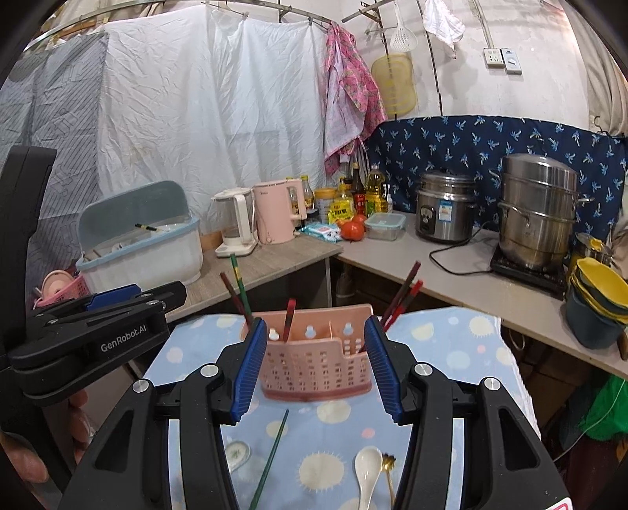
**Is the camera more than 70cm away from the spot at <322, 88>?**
yes

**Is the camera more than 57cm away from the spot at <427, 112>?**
yes

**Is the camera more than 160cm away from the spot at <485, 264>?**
no

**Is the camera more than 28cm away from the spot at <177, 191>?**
yes

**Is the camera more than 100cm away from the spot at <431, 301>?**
no

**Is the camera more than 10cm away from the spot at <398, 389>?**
no

